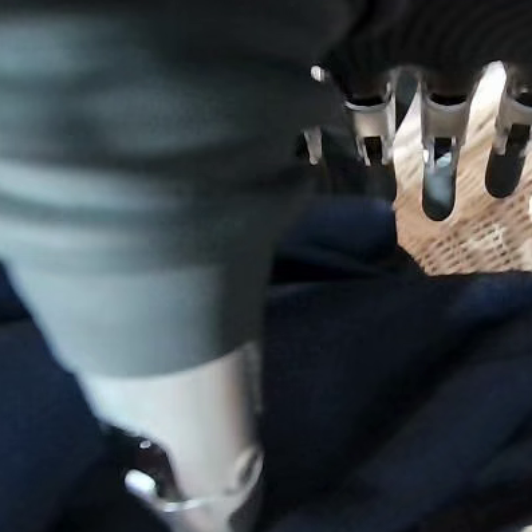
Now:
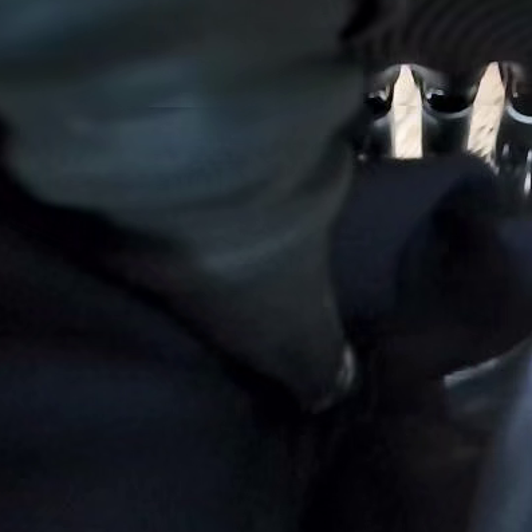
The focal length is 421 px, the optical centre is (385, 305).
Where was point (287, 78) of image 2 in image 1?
on the gripper
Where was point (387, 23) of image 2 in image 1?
on the gripper
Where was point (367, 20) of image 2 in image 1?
on the gripper
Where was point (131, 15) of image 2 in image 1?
on the gripper
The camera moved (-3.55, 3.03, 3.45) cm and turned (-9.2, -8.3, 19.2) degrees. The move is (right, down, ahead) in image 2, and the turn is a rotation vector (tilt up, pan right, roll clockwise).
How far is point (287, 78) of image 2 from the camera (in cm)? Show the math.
Match in image 1: it moves with the camera, so can't triangulate
Depth by eye ~ 5.1 cm
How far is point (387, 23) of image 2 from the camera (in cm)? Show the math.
Match in image 1: it moves with the camera, so can't triangulate
Depth by eye ~ 6.3 cm
